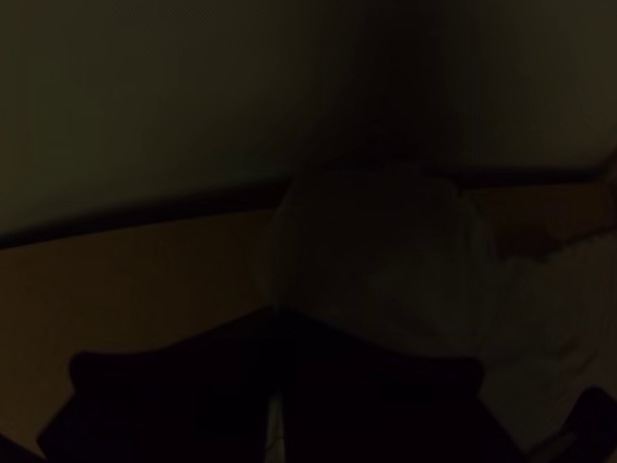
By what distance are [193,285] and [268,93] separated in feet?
0.39

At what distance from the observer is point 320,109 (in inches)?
6.32

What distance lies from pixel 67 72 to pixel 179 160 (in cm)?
9.2

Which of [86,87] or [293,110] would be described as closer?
[86,87]

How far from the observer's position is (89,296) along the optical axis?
0.497 ft

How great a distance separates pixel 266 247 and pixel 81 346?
137 millimetres

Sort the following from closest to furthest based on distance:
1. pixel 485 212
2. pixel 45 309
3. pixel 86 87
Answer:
pixel 86 87 → pixel 45 309 → pixel 485 212

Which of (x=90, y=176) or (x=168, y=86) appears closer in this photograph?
(x=168, y=86)

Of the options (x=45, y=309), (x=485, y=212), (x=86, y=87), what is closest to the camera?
(x=86, y=87)

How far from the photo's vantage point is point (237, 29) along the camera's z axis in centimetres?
10.4

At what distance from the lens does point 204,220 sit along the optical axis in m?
0.19

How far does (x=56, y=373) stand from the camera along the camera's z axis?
122mm

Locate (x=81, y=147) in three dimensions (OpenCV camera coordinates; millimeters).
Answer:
(-129, -50, 130)

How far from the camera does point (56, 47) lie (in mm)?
74

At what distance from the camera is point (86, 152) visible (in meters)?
0.13

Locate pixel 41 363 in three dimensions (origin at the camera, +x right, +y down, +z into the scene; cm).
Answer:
(-17.6, 9.1, 12.2)

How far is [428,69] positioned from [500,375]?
0.21 meters

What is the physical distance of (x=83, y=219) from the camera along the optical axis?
17.9 centimetres

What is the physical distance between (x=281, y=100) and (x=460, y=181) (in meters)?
0.19

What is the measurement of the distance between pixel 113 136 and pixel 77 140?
0.076 feet

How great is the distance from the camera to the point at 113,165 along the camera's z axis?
152 millimetres

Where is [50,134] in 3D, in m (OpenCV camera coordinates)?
(-0.141, -0.056, 0.111)

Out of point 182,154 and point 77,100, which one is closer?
point 77,100
